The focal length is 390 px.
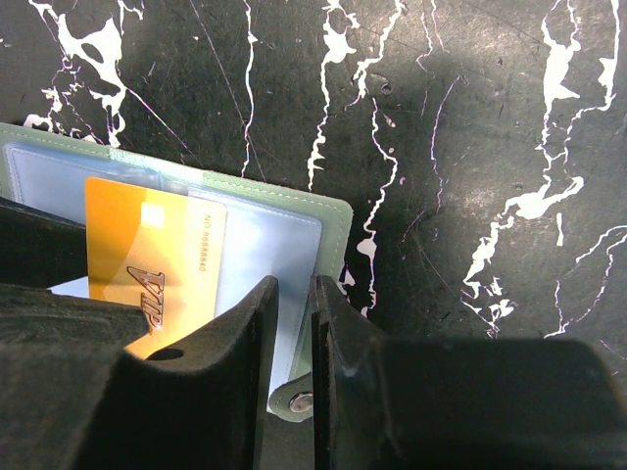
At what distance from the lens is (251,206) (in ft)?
0.477

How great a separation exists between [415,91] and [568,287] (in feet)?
0.276

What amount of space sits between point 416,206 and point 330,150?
0.036m

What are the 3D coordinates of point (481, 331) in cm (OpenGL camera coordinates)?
(6.3, -3.5, -14.4)

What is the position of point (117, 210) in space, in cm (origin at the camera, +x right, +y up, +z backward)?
(-7.7, 1.1, -14.9)

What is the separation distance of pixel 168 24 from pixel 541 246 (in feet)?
0.487

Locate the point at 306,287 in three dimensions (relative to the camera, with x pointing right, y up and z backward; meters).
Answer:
(-0.003, -0.019, -0.152)

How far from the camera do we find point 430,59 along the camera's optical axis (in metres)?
0.116

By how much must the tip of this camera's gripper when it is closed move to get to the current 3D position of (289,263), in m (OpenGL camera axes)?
(-0.002, 0.007, -0.001)

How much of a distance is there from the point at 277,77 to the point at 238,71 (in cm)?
1.4

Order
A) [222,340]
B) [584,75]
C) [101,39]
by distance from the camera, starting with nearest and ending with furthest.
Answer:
1. [222,340]
2. [584,75]
3. [101,39]

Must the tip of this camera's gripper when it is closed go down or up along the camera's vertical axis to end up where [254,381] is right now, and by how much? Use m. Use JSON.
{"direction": "down", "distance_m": 0.017}

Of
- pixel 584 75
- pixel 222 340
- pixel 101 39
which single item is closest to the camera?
pixel 222 340

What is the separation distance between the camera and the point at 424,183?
0.130m

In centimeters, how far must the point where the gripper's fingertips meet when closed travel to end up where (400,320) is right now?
4.5

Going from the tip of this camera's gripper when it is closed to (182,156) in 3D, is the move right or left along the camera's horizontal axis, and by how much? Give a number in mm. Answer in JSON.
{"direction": "left", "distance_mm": 43}

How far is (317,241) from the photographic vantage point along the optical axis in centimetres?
14.5

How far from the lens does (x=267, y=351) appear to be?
0.125m

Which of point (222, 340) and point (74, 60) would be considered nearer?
point (222, 340)

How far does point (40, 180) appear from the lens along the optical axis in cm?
16.3

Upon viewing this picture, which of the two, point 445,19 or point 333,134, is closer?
point 445,19

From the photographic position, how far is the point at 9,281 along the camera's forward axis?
0.145 meters

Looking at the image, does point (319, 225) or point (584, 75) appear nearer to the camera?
point (584, 75)

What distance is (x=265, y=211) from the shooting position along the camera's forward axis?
145 millimetres

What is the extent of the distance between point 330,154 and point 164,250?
0.076 metres

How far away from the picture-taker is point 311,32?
0.401 ft
